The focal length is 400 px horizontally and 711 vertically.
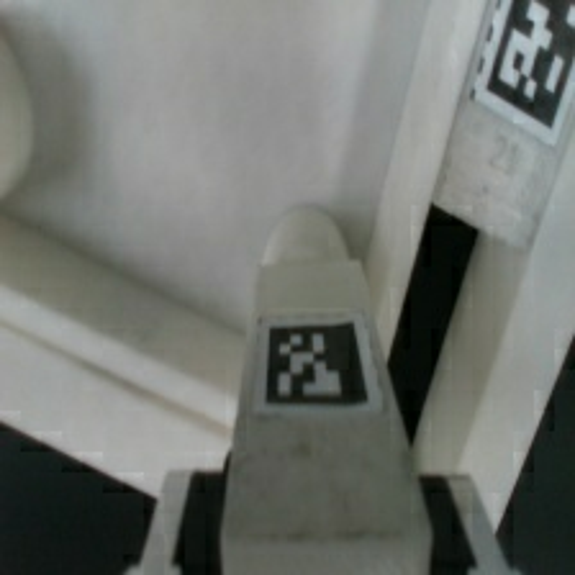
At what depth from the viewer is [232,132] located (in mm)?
138

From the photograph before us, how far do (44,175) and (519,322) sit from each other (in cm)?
15.8

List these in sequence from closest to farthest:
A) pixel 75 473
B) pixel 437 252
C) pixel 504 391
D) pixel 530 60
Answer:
pixel 530 60, pixel 504 391, pixel 437 252, pixel 75 473

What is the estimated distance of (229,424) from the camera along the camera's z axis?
5.20 inches

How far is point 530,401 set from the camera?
0.129m

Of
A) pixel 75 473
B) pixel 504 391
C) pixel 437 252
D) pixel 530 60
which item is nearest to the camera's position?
pixel 530 60

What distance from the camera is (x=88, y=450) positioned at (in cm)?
13.5

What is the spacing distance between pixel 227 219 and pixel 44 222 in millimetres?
65

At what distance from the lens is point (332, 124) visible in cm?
13.7

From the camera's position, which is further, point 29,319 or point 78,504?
point 78,504

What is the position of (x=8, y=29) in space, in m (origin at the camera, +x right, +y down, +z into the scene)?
(-0.092, -0.046, 0.131)

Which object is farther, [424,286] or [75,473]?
[75,473]

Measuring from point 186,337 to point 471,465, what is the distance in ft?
0.325

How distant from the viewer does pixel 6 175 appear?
13.2cm

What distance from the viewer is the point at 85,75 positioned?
13.4 cm

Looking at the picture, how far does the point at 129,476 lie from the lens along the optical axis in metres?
0.136

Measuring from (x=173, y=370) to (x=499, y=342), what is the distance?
10.2 centimetres

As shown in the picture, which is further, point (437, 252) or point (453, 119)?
point (437, 252)

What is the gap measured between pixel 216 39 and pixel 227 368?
0.061 meters

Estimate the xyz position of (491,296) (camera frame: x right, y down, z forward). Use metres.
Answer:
(0.065, 0.002, 0.133)

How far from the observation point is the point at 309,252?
127 millimetres

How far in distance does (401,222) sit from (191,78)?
73mm

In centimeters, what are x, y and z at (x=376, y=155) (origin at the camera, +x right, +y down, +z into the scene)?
(2.9, -2.5, 13.9)
